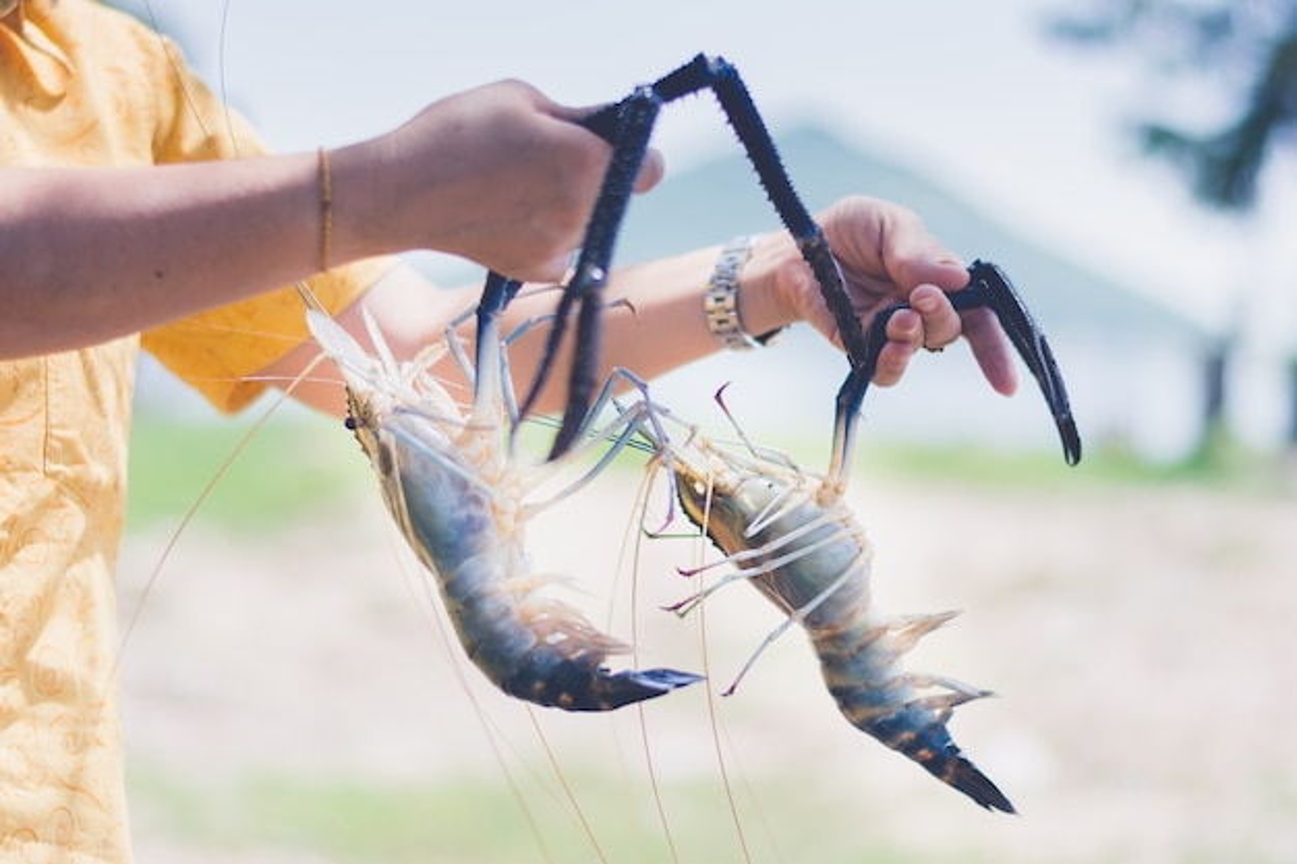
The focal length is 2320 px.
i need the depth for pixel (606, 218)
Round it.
I'd say 97 cm.
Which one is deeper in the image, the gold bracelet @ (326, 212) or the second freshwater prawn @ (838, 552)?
The more distant is the second freshwater prawn.
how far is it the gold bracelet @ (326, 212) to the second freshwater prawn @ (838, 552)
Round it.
roughly 32 cm
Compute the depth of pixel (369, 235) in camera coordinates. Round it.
About 99 cm from the camera.
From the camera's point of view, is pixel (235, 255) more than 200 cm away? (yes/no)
No.
